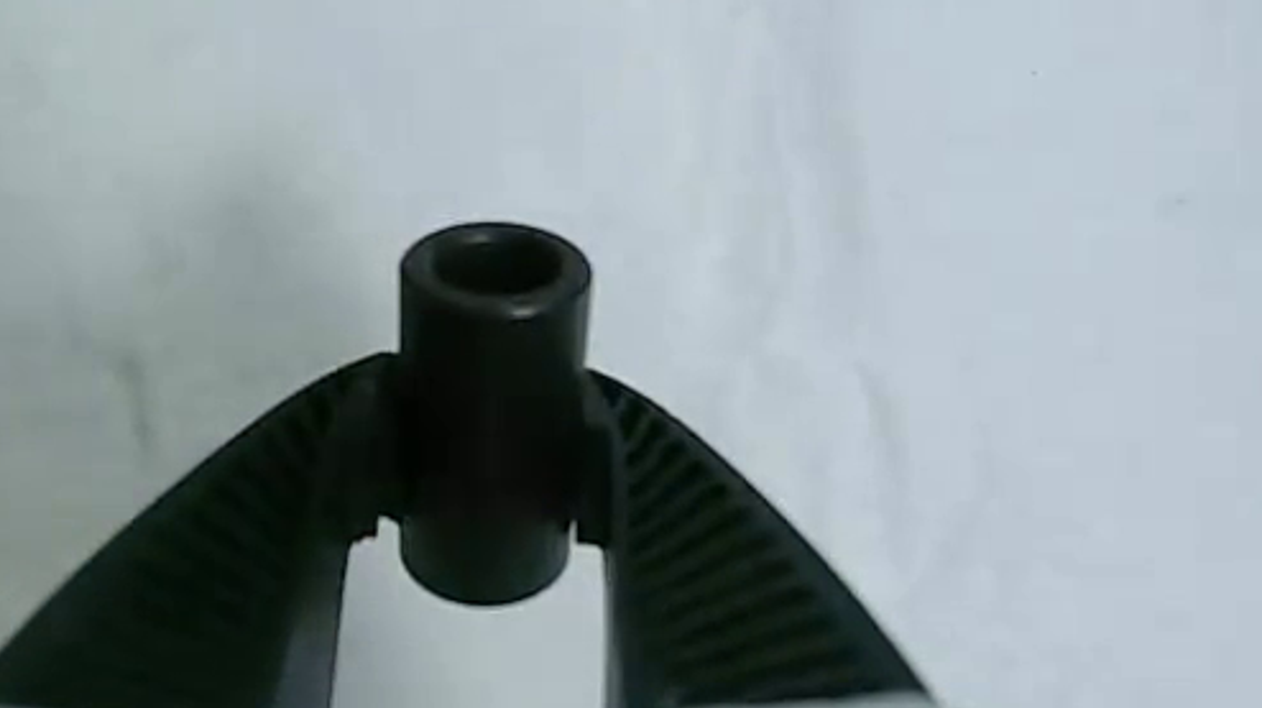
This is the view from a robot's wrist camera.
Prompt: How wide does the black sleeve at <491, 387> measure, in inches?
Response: 0.9

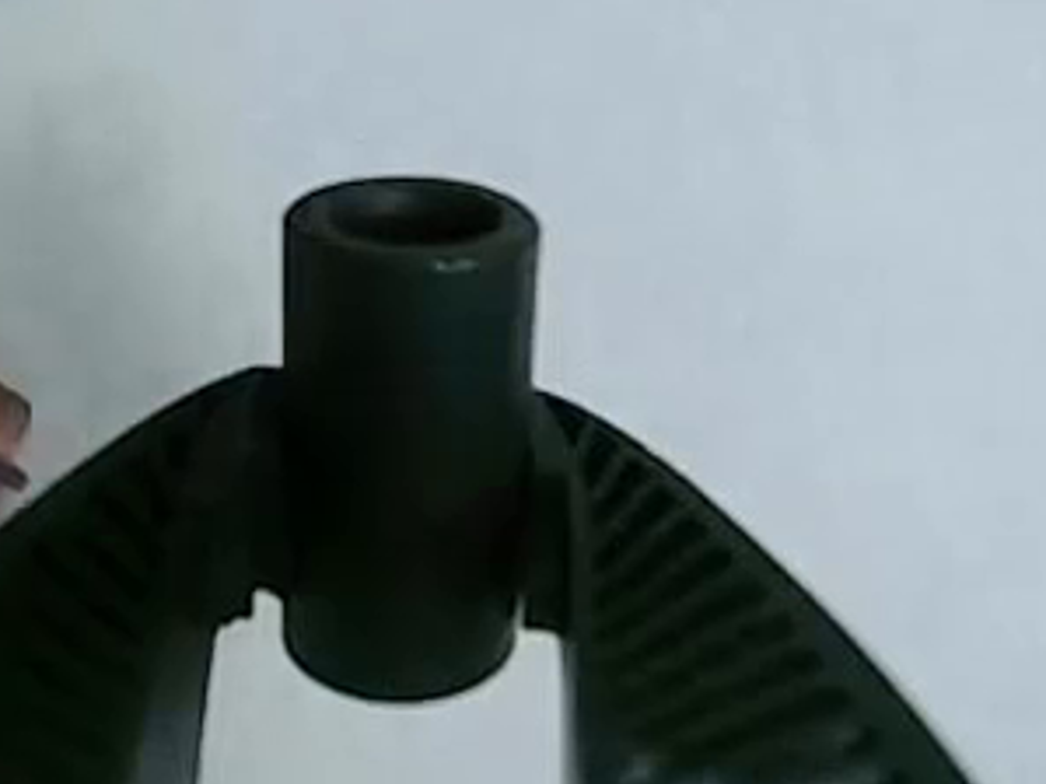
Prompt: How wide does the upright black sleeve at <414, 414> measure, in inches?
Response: 0.8

